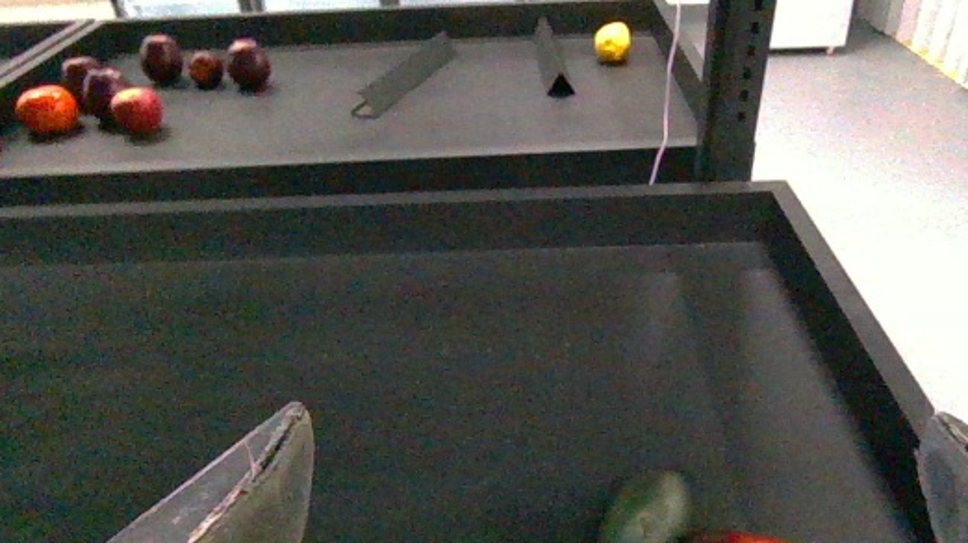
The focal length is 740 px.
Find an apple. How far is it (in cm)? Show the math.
Pixel: (136, 108)
Endpoints: (137, 88), (137, 134)
Apparent size = 134 - 88 = 46 px
True size ~ 7.4 cm
Distance = focal length * true size / apparent size = 740 * 7.4 / 46 = 119.0 cm
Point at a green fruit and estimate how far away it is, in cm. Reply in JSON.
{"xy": [648, 519], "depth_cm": 50.1}
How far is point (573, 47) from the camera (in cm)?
148.3
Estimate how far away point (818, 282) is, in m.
0.724
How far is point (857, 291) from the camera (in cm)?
69.2
